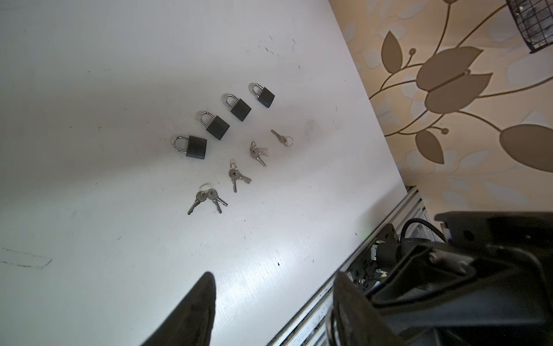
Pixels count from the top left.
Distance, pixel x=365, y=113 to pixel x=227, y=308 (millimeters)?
584
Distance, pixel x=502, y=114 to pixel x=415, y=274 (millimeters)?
588
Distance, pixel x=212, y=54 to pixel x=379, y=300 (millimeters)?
429
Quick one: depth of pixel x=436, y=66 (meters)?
0.521
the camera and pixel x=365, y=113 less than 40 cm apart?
no
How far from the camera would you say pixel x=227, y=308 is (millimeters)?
300
